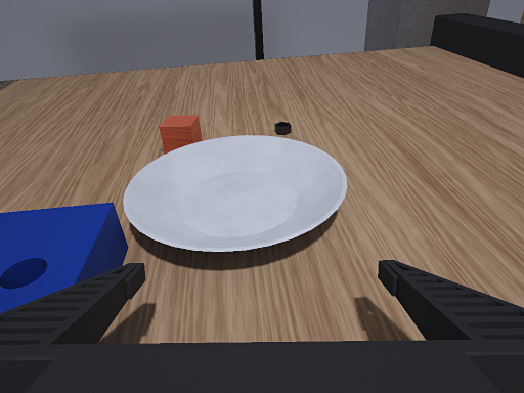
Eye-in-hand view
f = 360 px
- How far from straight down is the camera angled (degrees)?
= 57
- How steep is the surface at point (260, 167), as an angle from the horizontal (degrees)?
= 25
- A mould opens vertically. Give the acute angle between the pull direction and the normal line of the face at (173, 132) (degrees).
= 88
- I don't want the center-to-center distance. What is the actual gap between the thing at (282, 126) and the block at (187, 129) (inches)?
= 3
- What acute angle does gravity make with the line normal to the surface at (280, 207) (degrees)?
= 0
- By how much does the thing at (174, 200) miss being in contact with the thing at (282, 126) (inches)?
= 2
